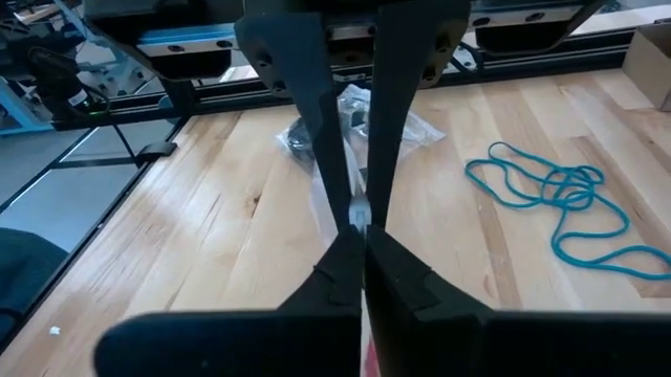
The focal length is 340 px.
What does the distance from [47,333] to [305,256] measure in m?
0.235

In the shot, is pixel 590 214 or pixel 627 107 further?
pixel 627 107

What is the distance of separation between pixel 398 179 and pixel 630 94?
0.290m

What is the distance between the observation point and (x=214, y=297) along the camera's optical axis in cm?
28.8

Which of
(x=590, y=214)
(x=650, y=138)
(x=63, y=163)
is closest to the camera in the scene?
(x=590, y=214)

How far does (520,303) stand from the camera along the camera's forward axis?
0.236 meters

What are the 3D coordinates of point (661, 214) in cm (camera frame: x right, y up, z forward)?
(25.8, -2.2, 26.6)

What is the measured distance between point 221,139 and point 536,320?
1.618ft

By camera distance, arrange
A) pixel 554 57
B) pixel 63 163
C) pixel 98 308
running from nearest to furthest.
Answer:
pixel 98 308
pixel 554 57
pixel 63 163

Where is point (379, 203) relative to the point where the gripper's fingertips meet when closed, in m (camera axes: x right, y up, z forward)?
(0.005, 0.013, 0.012)

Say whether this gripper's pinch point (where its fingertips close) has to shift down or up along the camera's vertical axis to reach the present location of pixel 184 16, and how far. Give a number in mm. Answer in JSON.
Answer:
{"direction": "up", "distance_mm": 87}

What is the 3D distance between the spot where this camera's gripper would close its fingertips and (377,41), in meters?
0.067

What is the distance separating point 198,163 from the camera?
0.451 metres

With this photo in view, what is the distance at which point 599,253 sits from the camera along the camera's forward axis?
0.824ft

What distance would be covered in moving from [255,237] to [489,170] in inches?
9.50

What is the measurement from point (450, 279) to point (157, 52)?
0.782 ft

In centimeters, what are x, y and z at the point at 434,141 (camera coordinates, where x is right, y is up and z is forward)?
(11.4, 5.1, 38.8)

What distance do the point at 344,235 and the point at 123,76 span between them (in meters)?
2.844

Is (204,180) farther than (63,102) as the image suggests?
No

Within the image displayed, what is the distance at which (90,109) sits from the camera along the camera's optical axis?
2.002ft

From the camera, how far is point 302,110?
119 mm

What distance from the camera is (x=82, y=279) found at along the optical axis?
33.4 cm

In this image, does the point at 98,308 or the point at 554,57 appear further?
the point at 554,57

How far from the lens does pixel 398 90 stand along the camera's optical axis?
0.381 ft

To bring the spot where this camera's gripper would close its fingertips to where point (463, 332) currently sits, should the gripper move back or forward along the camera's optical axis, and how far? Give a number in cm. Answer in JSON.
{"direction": "back", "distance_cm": 6.5}

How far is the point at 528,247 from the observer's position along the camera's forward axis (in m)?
0.267

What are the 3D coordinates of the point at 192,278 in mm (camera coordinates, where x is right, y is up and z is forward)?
(-130, -84, 310)
